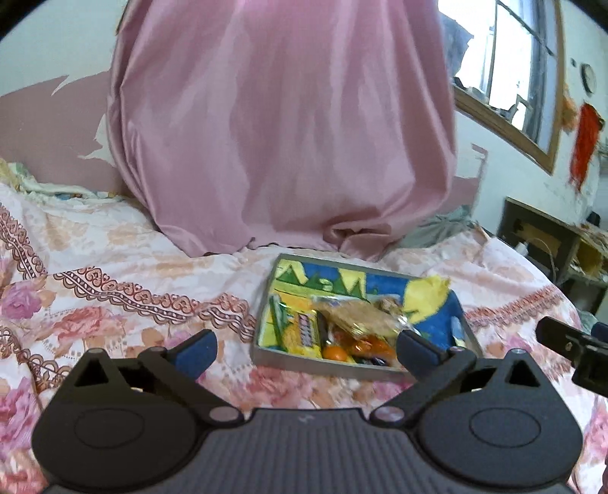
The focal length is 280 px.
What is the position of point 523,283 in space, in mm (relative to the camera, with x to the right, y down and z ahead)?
(496, 47, 505)

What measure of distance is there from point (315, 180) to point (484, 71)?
1.007 metres

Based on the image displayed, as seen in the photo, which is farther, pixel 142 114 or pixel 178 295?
pixel 142 114

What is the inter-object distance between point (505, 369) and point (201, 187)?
682 millimetres

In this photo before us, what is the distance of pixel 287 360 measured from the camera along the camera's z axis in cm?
33.9

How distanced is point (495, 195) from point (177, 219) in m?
1.132

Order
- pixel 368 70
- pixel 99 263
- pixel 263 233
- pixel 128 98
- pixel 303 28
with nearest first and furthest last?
1. pixel 99 263
2. pixel 128 98
3. pixel 303 28
4. pixel 368 70
5. pixel 263 233

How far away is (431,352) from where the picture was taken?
0.100 metres

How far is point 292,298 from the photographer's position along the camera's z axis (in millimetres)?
484

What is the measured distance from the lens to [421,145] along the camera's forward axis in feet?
1.955

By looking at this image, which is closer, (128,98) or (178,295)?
(178,295)

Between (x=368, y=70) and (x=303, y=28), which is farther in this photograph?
(x=368, y=70)

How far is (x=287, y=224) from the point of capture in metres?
0.751

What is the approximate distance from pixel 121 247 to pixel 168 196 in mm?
174

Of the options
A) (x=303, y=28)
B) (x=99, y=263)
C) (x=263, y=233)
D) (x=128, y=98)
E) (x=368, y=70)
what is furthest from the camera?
(x=263, y=233)

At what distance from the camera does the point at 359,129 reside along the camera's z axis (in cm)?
59.8

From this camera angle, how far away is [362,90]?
56.2 centimetres

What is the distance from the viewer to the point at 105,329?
0.286 metres

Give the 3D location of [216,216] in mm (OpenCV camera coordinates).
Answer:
(-226, -116, 672)

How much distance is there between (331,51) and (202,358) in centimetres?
65.3

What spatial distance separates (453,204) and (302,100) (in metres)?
0.665

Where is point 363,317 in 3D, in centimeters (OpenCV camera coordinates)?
(8.0, 7.6, 38.7)

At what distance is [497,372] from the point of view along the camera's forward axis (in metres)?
0.068
